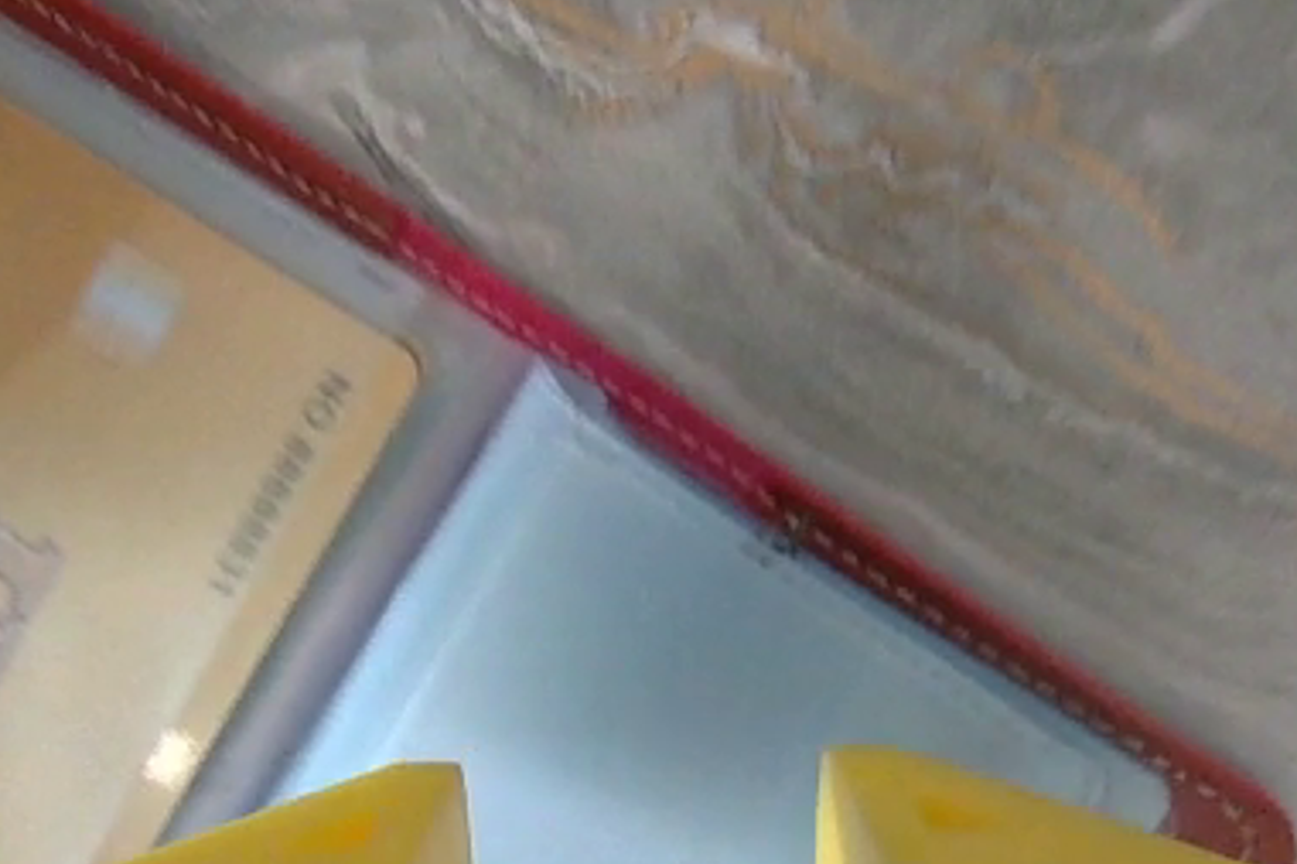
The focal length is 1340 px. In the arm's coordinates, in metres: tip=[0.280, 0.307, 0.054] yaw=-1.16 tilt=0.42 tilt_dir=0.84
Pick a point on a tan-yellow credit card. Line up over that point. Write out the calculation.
Tan-yellow credit card: pixel (66, 442)
Spot straight below the gripper: (706, 665)
Error right in the image ~ -0.062 m
Error up in the image ~ 0.021 m
Image right, in the arm's axes = (cos(yaw), sin(yaw)) = (cos(-1.16), sin(-1.16)) = (0.399, -0.917)
Image up, in the arm's axes = (-sin(yaw), cos(yaw)) = (0.917, 0.399)
Move = error right * image right + error up * image up = -0.062 * (0.399, -0.917) + 0.021 * (0.917, 0.399) = (-0.005, 0.065) m
New position = tip + move = (0.280, 0.307) + (-0.005, 0.065) = (0.275, 0.372) m
Distance to move = sqrt((-0.005)**2 + 0.065**2) = 0.065 m
Lined up already (within 0.02 m)? 0.065 >= 0.02, so no
